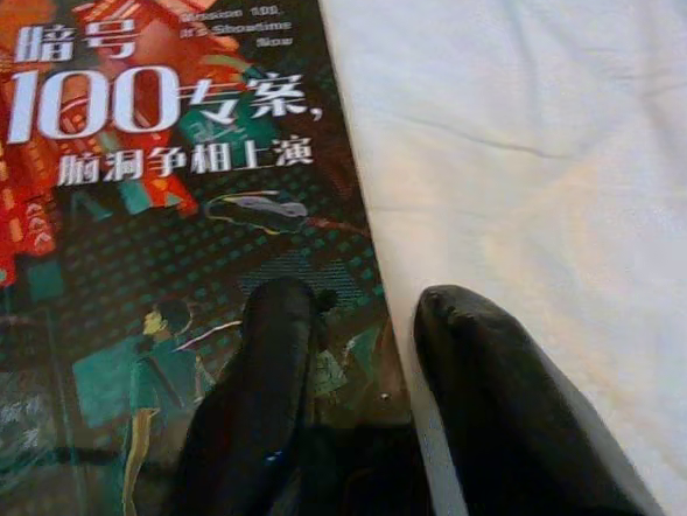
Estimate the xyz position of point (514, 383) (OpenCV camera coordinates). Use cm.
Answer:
(2.3, 1.7, 6.4)

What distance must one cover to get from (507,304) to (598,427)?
0.05m

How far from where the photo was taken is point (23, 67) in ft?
0.41

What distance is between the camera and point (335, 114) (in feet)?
0.43

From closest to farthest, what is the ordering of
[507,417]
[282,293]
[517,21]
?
[507,417]
[282,293]
[517,21]

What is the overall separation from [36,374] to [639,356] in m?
0.13

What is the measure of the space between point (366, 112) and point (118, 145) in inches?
2.59

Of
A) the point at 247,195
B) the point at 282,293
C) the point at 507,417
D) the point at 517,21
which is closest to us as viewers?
the point at 507,417

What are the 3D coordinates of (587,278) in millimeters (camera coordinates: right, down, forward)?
(57, 5, 112)

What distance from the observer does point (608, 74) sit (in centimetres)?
14.6

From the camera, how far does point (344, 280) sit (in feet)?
0.36

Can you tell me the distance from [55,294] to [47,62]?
70 mm

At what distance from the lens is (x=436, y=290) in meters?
0.10

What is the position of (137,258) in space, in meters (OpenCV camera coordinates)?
(-0.048, 0.000, 0.107)

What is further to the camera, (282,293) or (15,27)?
(15,27)

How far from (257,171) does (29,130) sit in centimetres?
6.0

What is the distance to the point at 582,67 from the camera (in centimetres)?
14.7

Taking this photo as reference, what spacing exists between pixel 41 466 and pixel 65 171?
69 mm

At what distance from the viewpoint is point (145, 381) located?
9.5 cm

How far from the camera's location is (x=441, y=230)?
11.3 cm

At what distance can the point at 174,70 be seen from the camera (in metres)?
0.13

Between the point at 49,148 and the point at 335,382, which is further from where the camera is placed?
the point at 49,148

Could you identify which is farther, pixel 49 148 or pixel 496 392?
pixel 49 148
